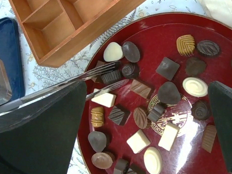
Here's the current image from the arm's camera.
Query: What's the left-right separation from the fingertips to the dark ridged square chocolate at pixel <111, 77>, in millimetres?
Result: 58 left
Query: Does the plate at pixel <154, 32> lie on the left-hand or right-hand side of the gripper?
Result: right
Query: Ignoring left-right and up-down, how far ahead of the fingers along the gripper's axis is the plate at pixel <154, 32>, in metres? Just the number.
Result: 0.174
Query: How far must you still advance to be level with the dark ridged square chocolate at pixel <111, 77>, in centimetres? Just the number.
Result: 11.6
